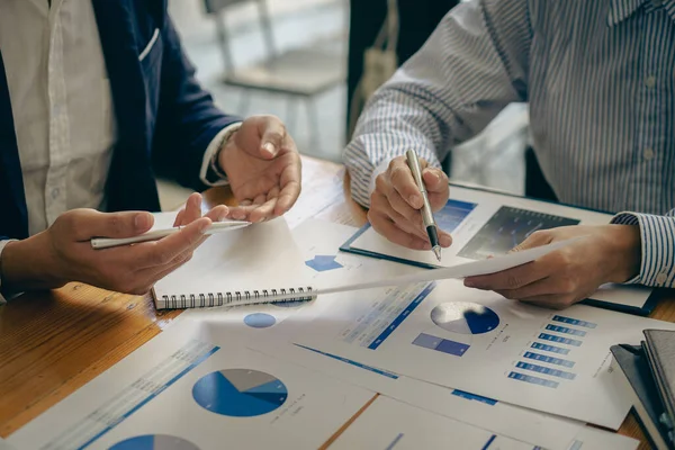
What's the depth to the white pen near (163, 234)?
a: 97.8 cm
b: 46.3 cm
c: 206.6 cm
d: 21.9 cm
a

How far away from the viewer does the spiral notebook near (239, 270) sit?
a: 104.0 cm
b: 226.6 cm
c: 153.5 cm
a

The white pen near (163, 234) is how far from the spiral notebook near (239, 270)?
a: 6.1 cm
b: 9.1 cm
b

